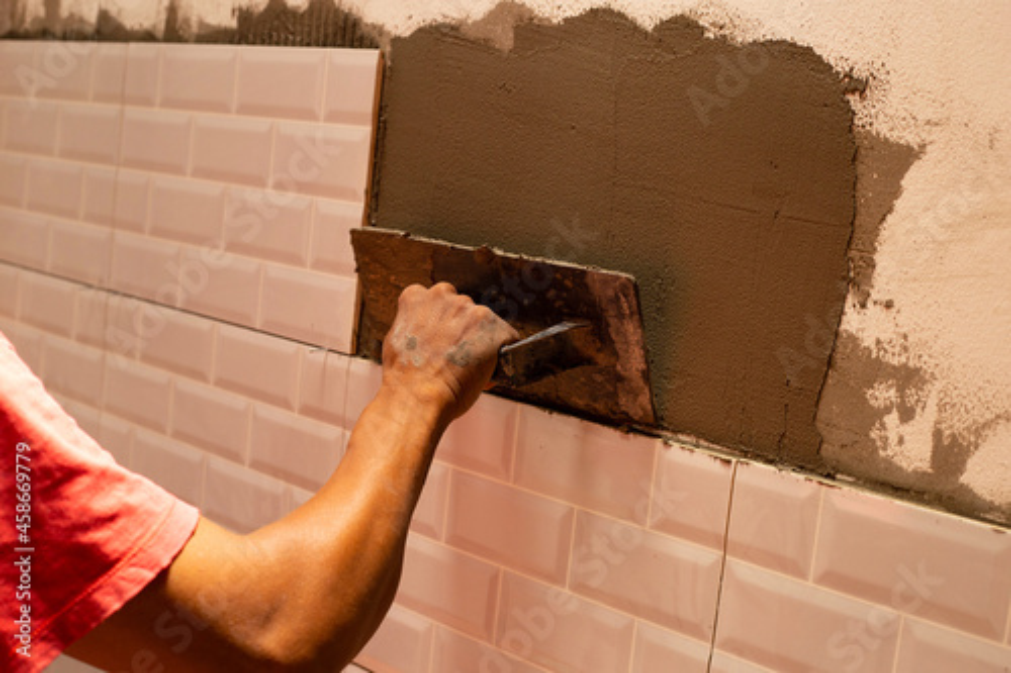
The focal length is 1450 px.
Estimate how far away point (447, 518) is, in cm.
128.9
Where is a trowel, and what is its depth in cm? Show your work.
Position in the image: (538, 308)
Edges: (352, 243), (648, 372)
Apparent span = √((648 - 352)² + (372 - 243)²) = 323 px
True span ≈ 26.0 cm
Depth = focal length × true span / apparent span = 1450 × 26.0 / 323 = 116.7 cm
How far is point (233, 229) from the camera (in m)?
1.448
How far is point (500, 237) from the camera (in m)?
1.247
